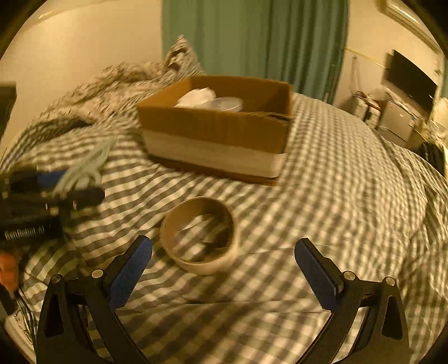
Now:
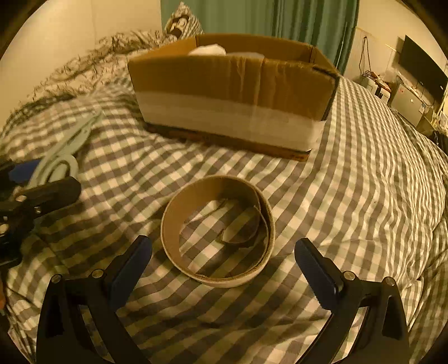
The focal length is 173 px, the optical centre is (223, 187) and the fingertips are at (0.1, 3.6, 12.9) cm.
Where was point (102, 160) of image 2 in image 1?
[117, 182]
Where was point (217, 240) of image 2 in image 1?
[201, 242]
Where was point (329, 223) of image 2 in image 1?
[287, 231]
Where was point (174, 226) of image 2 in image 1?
[171, 232]
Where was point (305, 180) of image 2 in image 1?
[269, 200]
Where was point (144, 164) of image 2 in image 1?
[149, 187]
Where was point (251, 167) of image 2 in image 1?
[229, 191]
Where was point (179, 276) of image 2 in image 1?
[172, 266]
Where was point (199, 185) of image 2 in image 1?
[189, 204]
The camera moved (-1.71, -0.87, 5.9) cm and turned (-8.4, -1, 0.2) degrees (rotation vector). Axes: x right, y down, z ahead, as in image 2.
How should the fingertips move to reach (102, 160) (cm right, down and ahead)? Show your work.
Match in image 1: (117, 182)
Lens distortion: too large to triangulate
Estimated depth ~ 15.0 cm
Right of the camera ~ -12.9 cm
Down from the camera ~ -2.9 cm
Offset = (right, down, depth) - fingertips = (-12.9, -2.9, 15.0) - (0.1, 3.6, 12.9) = (-13.0, -6.5, 2.1) cm
Would closing now pinch that exact spot? no
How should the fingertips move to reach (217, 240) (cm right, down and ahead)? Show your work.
Match in image 1: (201, 242)
Lens distortion: small
Without the rotation = (201, 242) rotated by (8.4, 1, -0.2) degrees = (205, 215)
Shift in y = 215 - 240 = -25 px
Pixels from centre = 215 - 187 = 28 px
Depth = (focal length * move down - pixels from centre * move ahead) / shift = (173 * (-0.87) - 28 * 5.9) / (-25) = (-150.51 - 165.2) / (-25) = -315.71 / (-25) = 12.6 cm
Right of the camera = (x - centre x) * depth / focal length = (217 - 223) * 12.6 / 173 = -0.4 cm
Down from the camera = (y - centre y) * depth / focal length = (240 - 187) * 12.6 / 173 = 3.9 cm
Offset = (right, down, depth) - fingertips = (-0.4, 3.9, 12.6) - (0.1, 3.6, 12.9) = (-0.5, 0.3, -0.3) cm
Would closing now pinch that exact spot? yes
